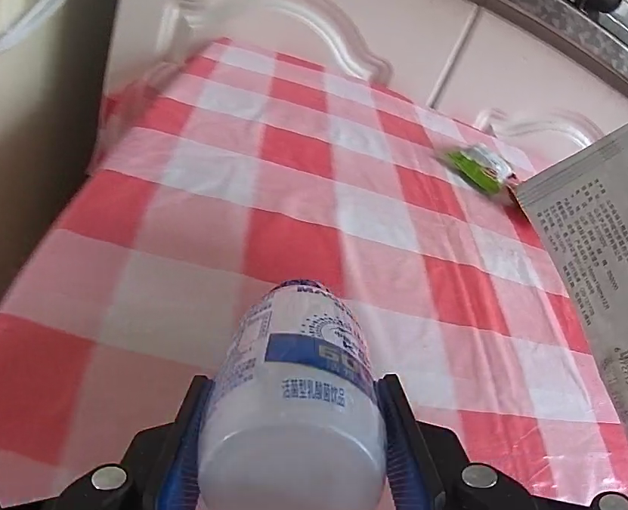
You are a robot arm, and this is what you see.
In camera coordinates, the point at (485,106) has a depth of 0.54 m.
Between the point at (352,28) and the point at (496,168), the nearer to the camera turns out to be the point at (496,168).
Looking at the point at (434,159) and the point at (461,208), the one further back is the point at (434,159).
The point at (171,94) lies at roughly 0.34 m from the camera.
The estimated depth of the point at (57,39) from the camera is 0.50 m.
